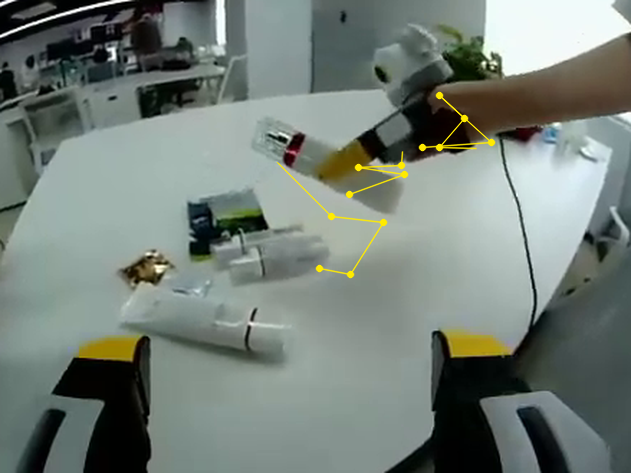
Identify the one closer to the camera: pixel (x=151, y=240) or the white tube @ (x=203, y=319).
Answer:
the white tube @ (x=203, y=319)
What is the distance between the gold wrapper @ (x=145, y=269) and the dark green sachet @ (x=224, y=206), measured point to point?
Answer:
around 176 millimeters
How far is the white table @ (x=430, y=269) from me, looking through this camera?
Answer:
around 379 millimeters
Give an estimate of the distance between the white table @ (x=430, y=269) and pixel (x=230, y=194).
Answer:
around 348 millimeters
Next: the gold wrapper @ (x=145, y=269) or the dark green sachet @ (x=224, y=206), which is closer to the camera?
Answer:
the gold wrapper
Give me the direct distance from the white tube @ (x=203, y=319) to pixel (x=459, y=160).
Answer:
around 681 millimeters
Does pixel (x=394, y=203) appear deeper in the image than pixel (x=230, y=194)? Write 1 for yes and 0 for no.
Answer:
0
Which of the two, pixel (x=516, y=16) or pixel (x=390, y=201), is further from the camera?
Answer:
pixel (x=516, y=16)
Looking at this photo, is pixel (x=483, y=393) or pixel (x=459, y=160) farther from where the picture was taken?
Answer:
pixel (x=459, y=160)
